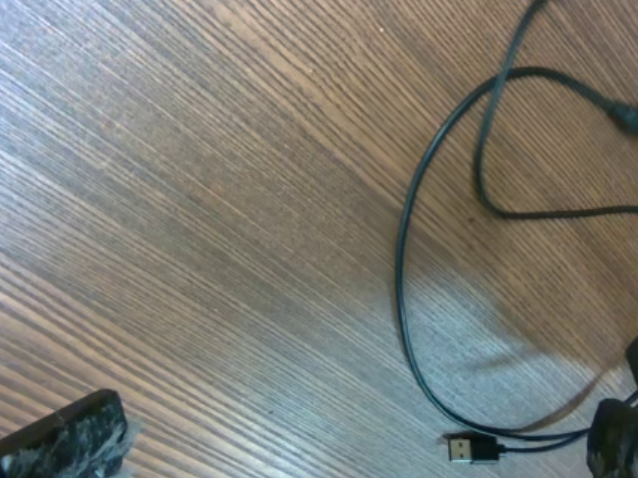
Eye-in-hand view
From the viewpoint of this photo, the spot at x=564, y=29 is 20.5 cm away.
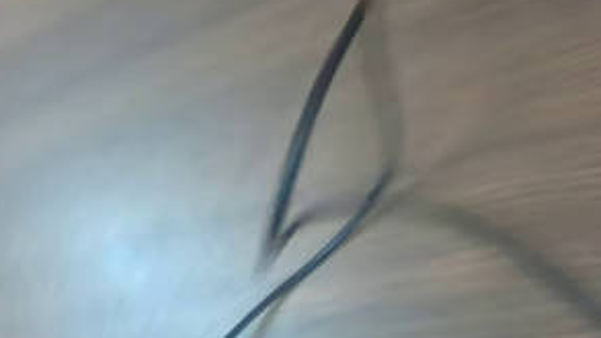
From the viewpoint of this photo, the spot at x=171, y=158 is 34.4 cm away.
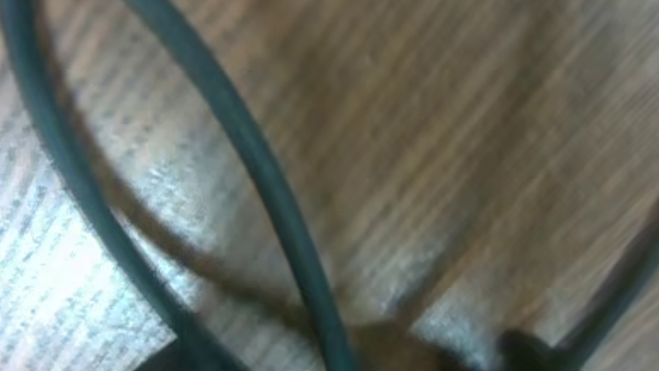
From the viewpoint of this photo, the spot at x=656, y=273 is 8.7 cm away.
